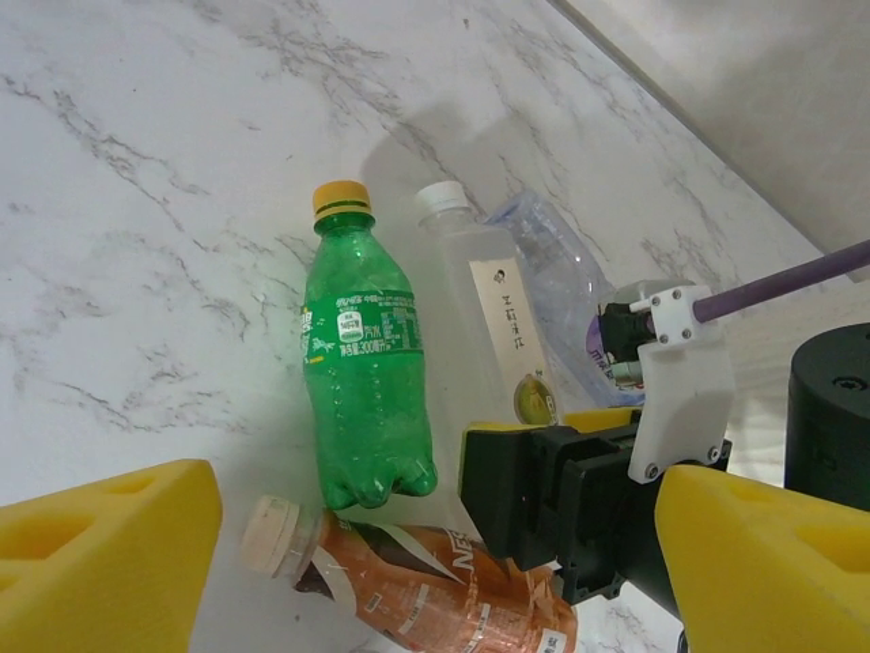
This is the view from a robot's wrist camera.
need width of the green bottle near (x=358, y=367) 6 cm.
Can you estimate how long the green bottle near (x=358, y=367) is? 16 cm.
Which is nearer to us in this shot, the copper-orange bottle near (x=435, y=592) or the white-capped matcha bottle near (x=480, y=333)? The copper-orange bottle.
